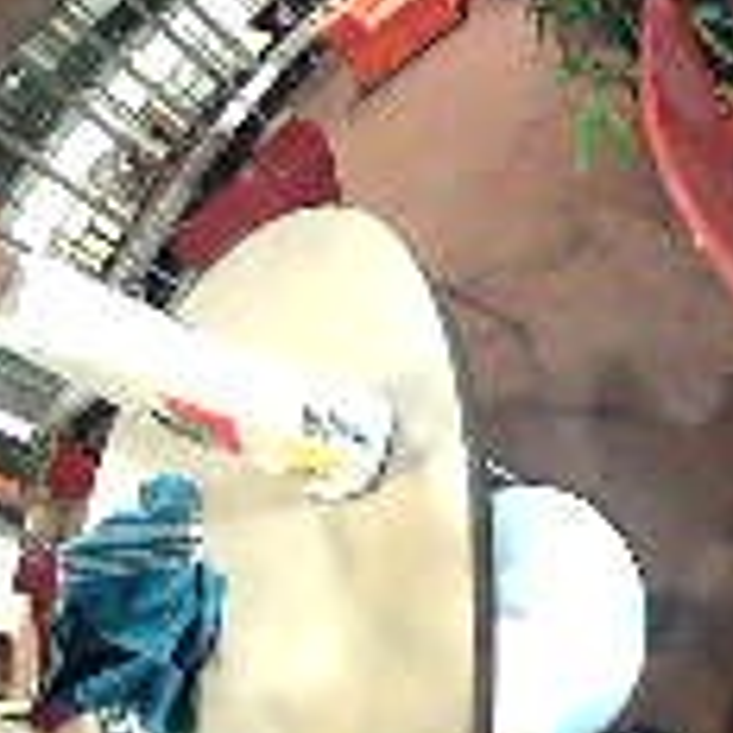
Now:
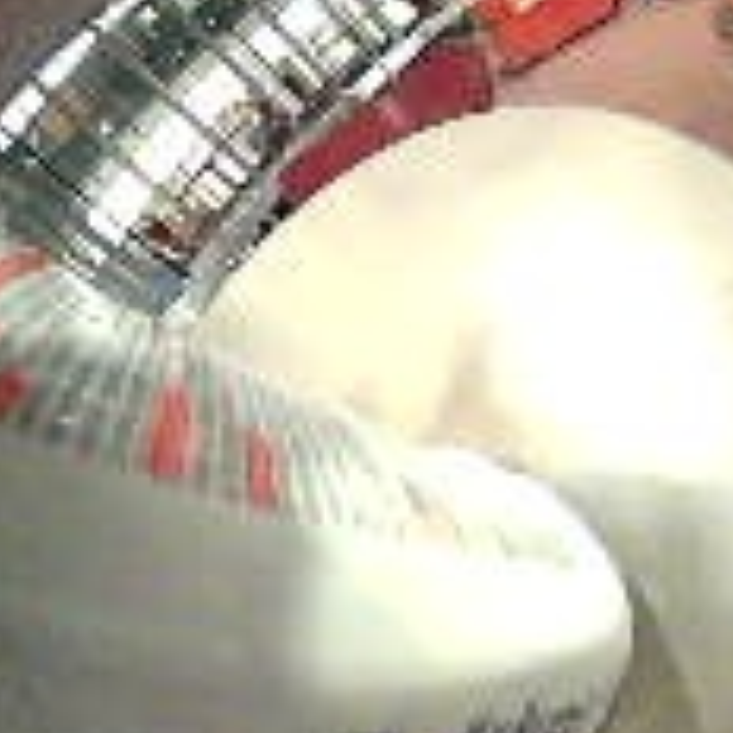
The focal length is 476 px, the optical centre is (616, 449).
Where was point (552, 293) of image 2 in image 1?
[334, 316]
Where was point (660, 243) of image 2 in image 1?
[369, 287]
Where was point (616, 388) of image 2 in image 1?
[352, 349]
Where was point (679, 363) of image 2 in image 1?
[369, 335]
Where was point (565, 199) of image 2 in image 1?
[341, 268]
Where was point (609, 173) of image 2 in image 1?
[358, 253]
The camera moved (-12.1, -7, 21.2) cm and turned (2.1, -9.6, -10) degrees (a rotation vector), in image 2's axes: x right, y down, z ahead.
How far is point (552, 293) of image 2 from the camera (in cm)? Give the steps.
In image 1: (334, 316)
Lens distortion: too large to triangulate
Estimated depth: about 15.9 cm
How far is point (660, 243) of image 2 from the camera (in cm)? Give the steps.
In image 1: (369, 287)
Lens distortion: too large to triangulate
Estimated depth: about 14.5 cm
